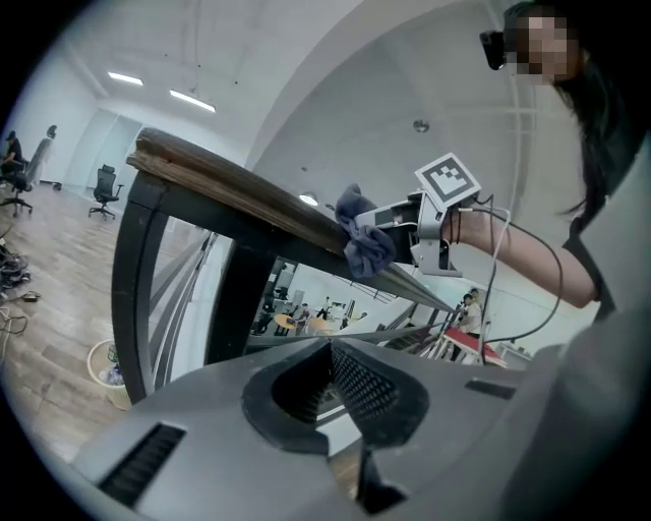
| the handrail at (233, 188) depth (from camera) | 14.7 centimetres |
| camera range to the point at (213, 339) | 18.6 centimetres |
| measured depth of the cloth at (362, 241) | 23.3 centimetres |
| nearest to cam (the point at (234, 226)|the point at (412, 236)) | The point at (234, 226) |
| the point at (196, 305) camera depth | 120.8 centimetres |
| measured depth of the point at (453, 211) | 17.9 centimetres |
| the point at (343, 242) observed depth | 26.5 centimetres |
